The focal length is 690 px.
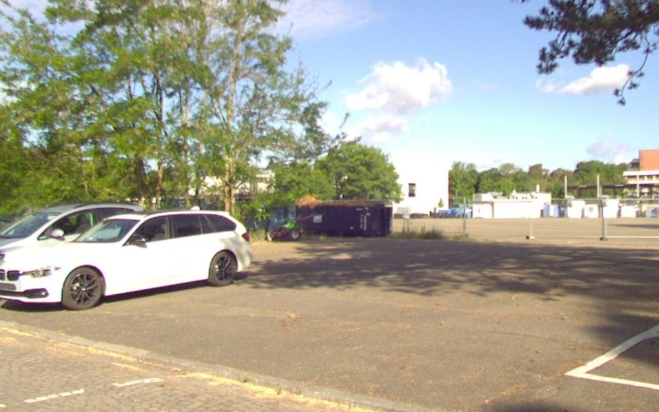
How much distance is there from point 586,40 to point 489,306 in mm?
4736

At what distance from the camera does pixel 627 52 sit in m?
10.8

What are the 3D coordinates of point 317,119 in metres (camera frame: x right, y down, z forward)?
(-0.43, -3.08, 25.14)

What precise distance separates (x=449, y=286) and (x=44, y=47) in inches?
635

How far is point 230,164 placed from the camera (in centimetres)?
2603

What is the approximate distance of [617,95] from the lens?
37.9 feet

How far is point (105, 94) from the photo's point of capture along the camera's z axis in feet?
67.3

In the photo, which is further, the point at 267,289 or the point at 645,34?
the point at 267,289

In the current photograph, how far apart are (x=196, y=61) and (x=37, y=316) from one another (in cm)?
1341

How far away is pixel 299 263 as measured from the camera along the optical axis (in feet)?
58.2

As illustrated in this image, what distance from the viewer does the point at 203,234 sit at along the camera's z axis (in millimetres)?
12826

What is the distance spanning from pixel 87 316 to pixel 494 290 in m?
6.51

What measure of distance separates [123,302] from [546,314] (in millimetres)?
6886

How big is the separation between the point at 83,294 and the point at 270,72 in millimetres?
15716

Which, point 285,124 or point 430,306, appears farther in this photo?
point 285,124

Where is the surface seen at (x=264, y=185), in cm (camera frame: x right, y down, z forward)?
(-249, -78, 2665)

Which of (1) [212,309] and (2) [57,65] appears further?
(2) [57,65]

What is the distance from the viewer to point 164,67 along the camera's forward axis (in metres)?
21.2

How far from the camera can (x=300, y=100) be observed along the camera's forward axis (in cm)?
2537

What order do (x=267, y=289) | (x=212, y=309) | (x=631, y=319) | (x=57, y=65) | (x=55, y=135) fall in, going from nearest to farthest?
(x=631, y=319)
(x=212, y=309)
(x=267, y=289)
(x=55, y=135)
(x=57, y=65)

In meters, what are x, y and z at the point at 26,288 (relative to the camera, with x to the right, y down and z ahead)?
(-4.49, 1.18, 10.51)

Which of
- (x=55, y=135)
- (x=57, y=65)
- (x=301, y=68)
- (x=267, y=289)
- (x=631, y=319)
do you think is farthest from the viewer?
(x=301, y=68)

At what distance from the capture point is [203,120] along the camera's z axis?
2427cm
